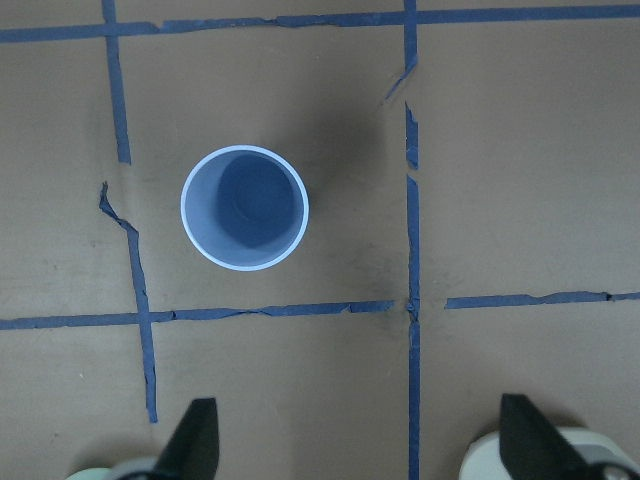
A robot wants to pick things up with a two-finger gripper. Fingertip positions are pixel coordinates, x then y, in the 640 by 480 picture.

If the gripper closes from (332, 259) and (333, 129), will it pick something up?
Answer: No

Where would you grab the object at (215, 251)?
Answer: [[207, 152], [293, 253]]

